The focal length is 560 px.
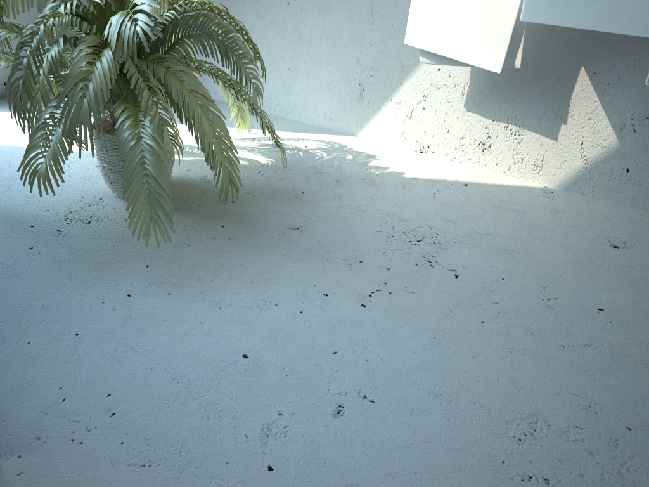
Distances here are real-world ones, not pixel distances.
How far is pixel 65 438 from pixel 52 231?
37.1 inches

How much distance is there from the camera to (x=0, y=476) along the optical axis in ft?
3.74

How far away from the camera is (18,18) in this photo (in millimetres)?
2767

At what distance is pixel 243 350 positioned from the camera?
4.81 feet

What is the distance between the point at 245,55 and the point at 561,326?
143 cm

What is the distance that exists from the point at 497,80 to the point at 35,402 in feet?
6.42

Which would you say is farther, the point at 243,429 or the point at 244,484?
the point at 243,429

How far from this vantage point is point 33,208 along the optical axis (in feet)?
6.84

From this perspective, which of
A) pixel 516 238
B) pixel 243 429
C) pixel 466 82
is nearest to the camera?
pixel 243 429

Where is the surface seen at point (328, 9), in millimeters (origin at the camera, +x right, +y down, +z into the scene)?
(19, -1060, 2551)

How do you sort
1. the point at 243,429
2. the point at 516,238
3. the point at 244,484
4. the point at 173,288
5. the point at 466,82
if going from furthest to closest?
the point at 466,82 > the point at 516,238 > the point at 173,288 > the point at 243,429 > the point at 244,484

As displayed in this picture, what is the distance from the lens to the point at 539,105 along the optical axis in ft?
7.26

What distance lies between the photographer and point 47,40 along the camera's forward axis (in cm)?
160

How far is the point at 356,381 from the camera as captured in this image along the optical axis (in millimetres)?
1384

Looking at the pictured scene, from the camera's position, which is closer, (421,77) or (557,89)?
(557,89)

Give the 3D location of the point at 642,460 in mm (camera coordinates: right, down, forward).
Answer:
(683, 465, 1207)

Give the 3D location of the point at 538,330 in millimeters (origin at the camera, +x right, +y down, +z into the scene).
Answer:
(593, 242, 1559)

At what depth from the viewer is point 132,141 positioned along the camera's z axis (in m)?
1.61

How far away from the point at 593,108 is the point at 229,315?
1.55m

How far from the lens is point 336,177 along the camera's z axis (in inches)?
92.9

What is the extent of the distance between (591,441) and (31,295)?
5.02ft

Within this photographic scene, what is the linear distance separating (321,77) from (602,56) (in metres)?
1.24

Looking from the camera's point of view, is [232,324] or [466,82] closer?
[232,324]
